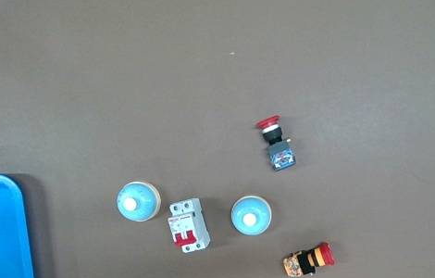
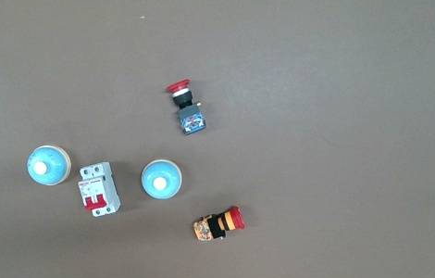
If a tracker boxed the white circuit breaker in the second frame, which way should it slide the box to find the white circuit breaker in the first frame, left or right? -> right
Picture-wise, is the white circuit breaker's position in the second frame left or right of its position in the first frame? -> left
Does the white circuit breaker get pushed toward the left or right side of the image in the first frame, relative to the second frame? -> right
